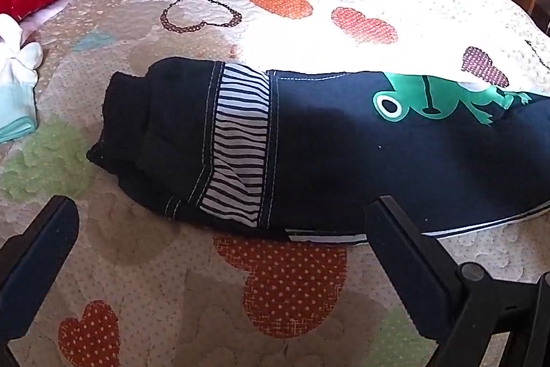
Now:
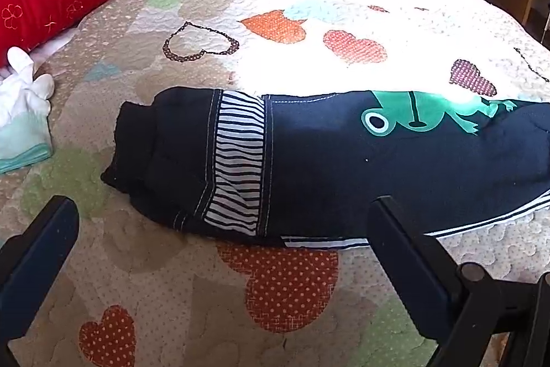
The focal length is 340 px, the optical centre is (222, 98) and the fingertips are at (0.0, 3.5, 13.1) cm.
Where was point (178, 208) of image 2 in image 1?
[171, 193]
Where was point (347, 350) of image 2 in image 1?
[354, 358]
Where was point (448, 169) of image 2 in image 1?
[462, 162]
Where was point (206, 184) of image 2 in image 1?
[203, 167]
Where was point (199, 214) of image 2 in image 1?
[195, 200]
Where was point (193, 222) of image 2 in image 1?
[187, 210]
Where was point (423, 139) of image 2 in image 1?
[437, 128]
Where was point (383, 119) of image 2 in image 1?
[396, 104]
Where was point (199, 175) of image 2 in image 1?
[196, 157]
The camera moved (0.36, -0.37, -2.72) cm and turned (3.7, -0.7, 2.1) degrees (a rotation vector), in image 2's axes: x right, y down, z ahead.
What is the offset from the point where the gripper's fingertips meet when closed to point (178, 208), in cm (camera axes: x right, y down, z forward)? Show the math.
Match in image 1: (171, 193)
Lens distortion: too large to triangulate
Depth ≈ 22.7 cm
Right of the camera ≈ -3.0 cm
Down from the camera ≈ 7.7 cm
From the fingertips = (right, down, depth) - fingertips = (-3.0, 7.7, 22.7) - (0.0, 3.5, 13.1) = (-3.0, 4.2, 9.6) cm
Is that point where the fingertips would close? no
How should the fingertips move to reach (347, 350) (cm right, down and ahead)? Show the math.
Match in image 1: (354, 358)
Lens distortion: too large to triangulate
Depth ≈ 14.9 cm
Right of the camera ≈ 7.3 cm
Down from the camera ≈ 14.7 cm
From the fingertips = (right, down, depth) - fingertips = (7.3, 14.7, 14.9) - (0.0, 3.5, 13.1) = (7.3, 11.2, 1.8) cm
Is that point where the fingertips would close? no
